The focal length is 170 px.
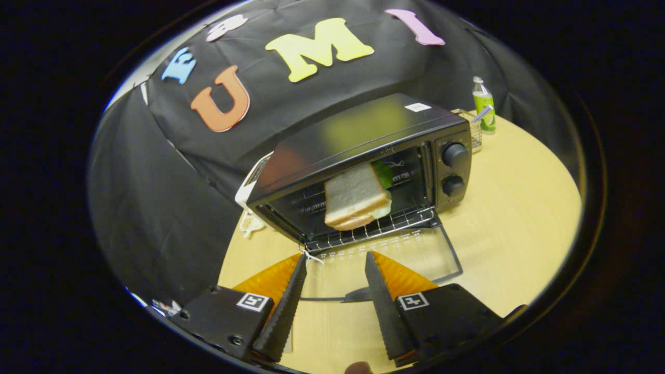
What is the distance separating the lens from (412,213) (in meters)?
0.252

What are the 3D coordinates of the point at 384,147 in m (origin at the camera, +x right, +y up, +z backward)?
(0.048, 0.049, -0.159)

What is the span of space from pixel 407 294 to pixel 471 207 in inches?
10.28

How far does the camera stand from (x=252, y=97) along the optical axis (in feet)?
1.599

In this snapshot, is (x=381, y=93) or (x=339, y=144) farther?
(x=381, y=93)

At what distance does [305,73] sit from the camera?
0.452 metres

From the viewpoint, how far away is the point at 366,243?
11.52 inches

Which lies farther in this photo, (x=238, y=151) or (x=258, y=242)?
(x=238, y=151)

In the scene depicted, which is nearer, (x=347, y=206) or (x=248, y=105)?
(x=347, y=206)

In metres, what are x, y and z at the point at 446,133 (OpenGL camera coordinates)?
(0.117, 0.069, -0.143)

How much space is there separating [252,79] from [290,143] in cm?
46.2

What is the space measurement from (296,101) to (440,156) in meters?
0.548

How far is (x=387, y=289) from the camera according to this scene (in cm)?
8.1

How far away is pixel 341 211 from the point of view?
24.5cm

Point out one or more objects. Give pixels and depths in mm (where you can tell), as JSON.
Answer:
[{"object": "toaster oven", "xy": [363, 166]}, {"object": "wire rack", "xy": [374, 228]}, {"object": "sandwich", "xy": [356, 200], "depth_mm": 247}]

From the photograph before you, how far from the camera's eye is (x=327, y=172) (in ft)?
0.584

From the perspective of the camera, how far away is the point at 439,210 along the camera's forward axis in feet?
0.776

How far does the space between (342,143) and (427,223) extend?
0.190 m
